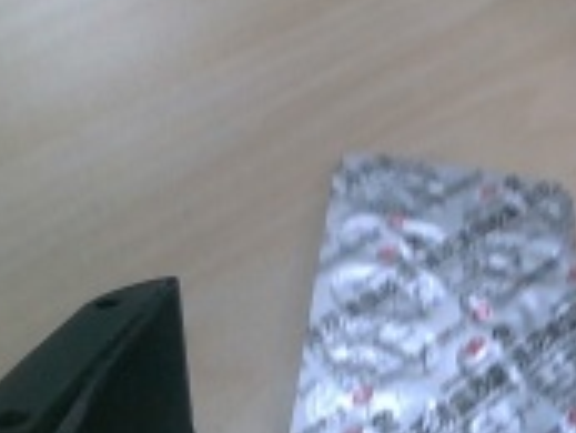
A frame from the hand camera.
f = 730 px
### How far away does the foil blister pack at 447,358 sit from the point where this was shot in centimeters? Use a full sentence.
The foil blister pack at 447,358 is at a depth of 14.1 cm.

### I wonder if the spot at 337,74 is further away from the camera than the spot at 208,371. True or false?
true

